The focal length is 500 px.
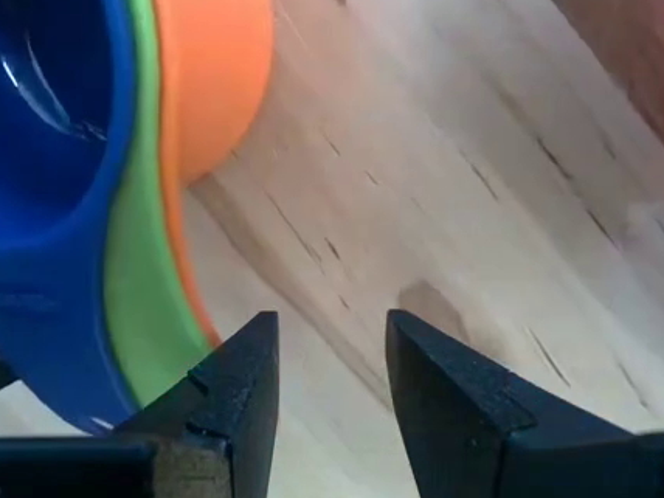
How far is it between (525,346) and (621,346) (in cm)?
2.1

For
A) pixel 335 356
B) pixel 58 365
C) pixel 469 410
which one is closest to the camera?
pixel 469 410

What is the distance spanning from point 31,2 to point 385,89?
0.261 ft

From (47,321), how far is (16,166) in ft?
0.114

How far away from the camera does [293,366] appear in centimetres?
16.2

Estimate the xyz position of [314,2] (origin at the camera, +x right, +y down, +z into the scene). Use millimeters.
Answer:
(-4, -57, 116)

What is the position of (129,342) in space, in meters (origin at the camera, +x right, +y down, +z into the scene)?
(-0.035, 0.016, 0.083)

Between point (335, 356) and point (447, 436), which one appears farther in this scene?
point (335, 356)

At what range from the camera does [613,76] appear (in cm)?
10.3

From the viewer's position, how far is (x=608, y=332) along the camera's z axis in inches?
4.88

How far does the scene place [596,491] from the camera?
47 mm

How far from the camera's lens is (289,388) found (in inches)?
6.55

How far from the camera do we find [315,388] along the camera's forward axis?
162mm

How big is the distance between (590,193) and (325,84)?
6.5 centimetres

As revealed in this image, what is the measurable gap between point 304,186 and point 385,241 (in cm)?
2.6

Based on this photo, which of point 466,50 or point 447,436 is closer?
point 447,436

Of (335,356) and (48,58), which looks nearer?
(48,58)

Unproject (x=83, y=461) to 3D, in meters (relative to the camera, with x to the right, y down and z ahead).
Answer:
(-0.017, 0.014, 0.033)

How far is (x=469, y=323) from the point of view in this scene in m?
0.135

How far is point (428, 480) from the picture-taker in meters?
0.084

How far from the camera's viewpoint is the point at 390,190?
0.128 m

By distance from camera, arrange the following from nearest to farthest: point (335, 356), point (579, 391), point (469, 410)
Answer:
point (469, 410) < point (579, 391) < point (335, 356)
